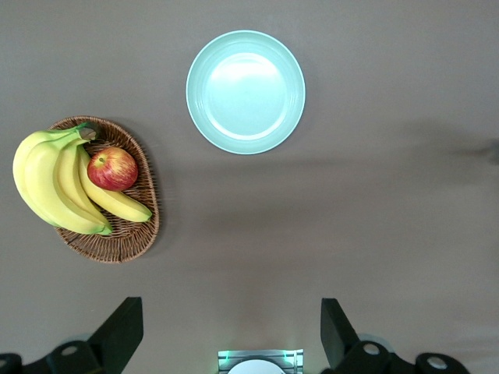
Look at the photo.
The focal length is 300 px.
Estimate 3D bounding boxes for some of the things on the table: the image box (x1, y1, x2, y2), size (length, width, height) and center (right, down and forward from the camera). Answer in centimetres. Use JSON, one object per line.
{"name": "turquoise plate", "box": [186, 30, 306, 154], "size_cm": [19.3, 19.1, 1.9], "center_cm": [-0.6, -15.7, 51.7]}

